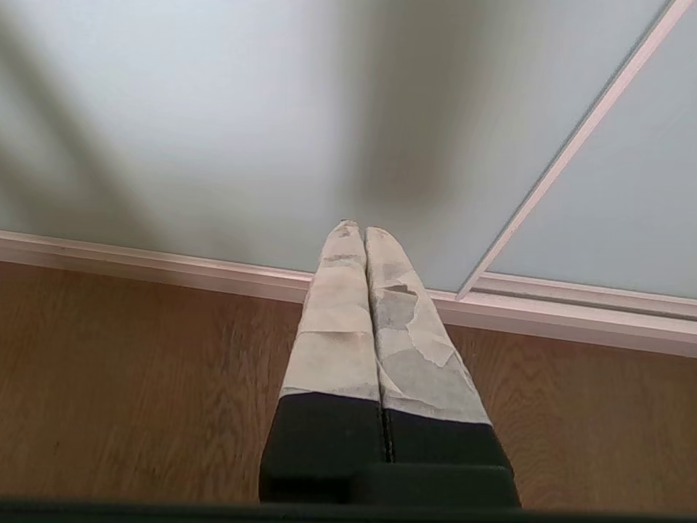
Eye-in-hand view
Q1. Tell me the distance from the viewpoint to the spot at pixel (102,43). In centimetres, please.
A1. 36.1 centimetres

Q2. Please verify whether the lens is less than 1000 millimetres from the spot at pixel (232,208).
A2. yes

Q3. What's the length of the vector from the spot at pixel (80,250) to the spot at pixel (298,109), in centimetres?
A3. 50.9 centimetres

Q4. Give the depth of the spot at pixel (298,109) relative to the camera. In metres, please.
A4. 0.400 metres

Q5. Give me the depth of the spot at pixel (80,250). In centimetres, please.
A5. 71.6 centimetres

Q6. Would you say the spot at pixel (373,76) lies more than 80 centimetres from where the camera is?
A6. no

